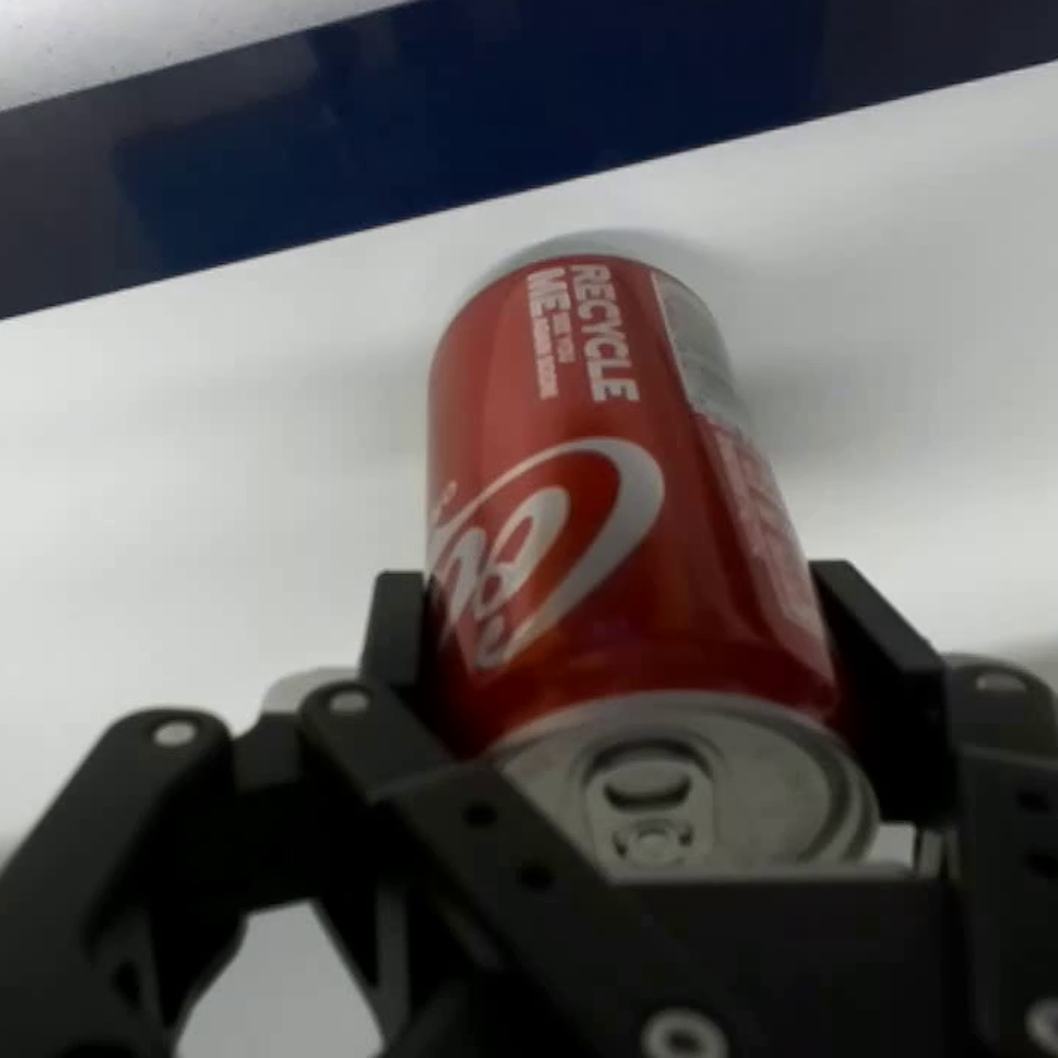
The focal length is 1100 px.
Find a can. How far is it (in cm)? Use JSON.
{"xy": [637, 686], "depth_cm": 12.0}
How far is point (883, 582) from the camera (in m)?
0.326
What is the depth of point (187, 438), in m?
0.241
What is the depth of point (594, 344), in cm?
16.5
